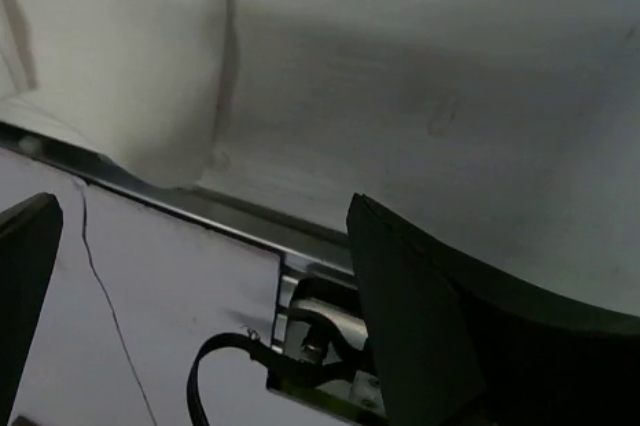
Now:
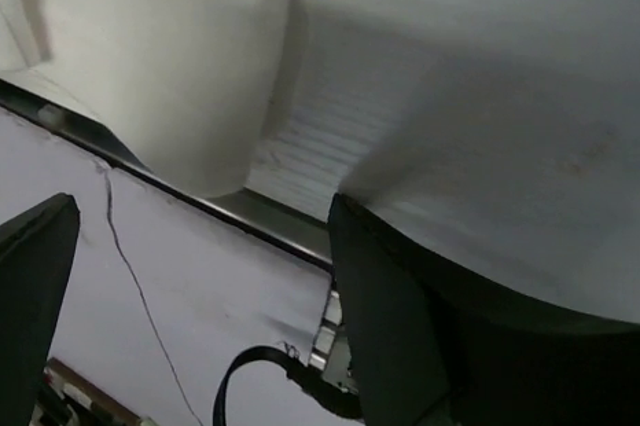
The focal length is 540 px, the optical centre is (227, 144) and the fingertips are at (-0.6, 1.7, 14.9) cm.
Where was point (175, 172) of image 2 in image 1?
[143, 174]
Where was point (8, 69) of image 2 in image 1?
[1, 96]
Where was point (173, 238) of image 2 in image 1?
[143, 247]
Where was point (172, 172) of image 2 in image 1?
[141, 174]
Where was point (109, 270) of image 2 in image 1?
[83, 294]
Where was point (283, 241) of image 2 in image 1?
[238, 233]
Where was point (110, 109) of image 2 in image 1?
[88, 125]
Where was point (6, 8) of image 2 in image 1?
[2, 45]
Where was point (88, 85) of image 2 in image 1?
[69, 106]
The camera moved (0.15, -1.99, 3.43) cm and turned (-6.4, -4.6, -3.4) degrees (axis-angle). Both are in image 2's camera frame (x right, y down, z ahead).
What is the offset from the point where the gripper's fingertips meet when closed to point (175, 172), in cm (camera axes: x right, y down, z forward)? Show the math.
Same point in image 1: (143, 174)
Lens distortion: small
With the camera's turn undone = (143, 174) rotated by (6.4, 4.6, 3.4) degrees = (187, 110)
Parallax in y = 110 - 172 = -62 px
Pixels from centre = 110 - 144 = -34 px
Depth = (focal length * move down - pixels from centre * move ahead) / parallax = (540 * (-1.99) - (-34) * 3.43) / (-62) = (-1074.6 - (-116.62)) / (-62) = -957.98 / (-62) = 15.5 cm
Right of the camera = (x - centre x) * depth / focal length = (175 - 227) * 15.5 / 540 = -1.5 cm
Down from the camera = (y - centre y) * depth / focal length = (172 - 144) * 15.5 / 540 = 0.8 cm
Offset = (right, down, depth) - fingertips = (-1.5, 0.8, 15.5) - (-0.6, 1.7, 14.9) = (-0.9, -0.9, 0.6) cm
Would the fingertips close on that exact spot? maybe
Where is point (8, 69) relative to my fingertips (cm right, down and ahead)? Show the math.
Same point in image 1: (1, 96)
Lens distortion: small
With the camera's turn undone = (1, 96) rotated by (6.4, 4.6, 3.4) degrees = (52, 25)
Parallax in x = 52 - 8 = 44 px
Pixels from centre = 52 - 227 = -175 px
Depth = (focal length * move right - pixels from centre * move ahead) / parallax = (540 * 0.15 - (-175) * 3.43) / 44 = (81 - (-600.25)) / 44 = 681.25 / 44 = 15.5 cm
Right of the camera = (x - centre x) * depth / focal length = (8 - 227) * 15.5 / 540 = -6.3 cm
Down from the camera = (y - centre y) * depth / focal length = (69 - 144) * 15.5 / 540 = -2.2 cm
Offset = (right, down, depth) - fingertips = (-6.3, -2.2, 15.5) - (-0.6, 1.7, 14.9) = (-5.7, -3.9, 0.6) cm
Would the fingertips close on that exact spot? no
